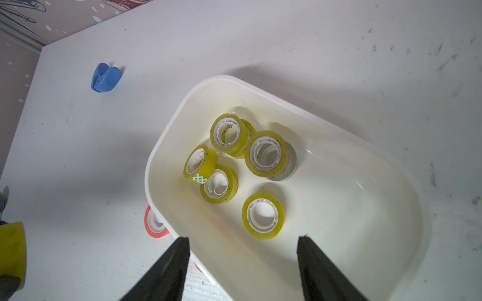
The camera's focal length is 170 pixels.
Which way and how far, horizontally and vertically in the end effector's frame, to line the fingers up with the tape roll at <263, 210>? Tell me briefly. It's 2.6 cm right and 7.2 cm down.
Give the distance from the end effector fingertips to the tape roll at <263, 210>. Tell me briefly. It's 12.2 cm.
